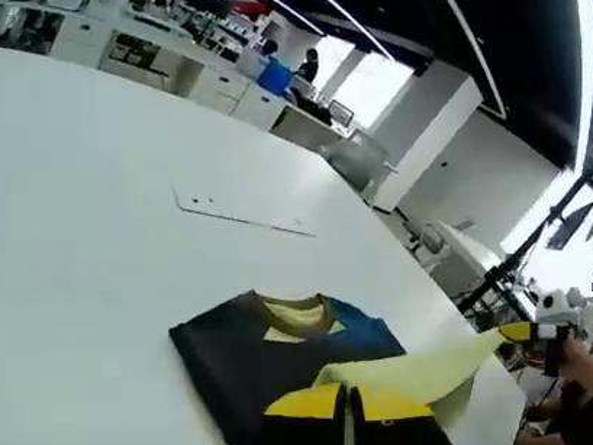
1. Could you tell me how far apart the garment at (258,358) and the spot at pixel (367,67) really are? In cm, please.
Roughly 687.5 centimetres in a straight line.
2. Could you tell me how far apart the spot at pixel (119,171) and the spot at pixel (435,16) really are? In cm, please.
Roughly 425.1 centimetres in a straight line.
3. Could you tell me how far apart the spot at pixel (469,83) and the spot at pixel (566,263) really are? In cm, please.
Roughly 311.5 centimetres in a straight line.
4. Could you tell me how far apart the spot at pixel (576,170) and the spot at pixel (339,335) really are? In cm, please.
Roughly 471.7 centimetres in a straight line.
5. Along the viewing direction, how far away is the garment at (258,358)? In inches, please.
About 11.0 inches.
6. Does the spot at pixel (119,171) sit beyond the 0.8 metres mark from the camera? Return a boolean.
false
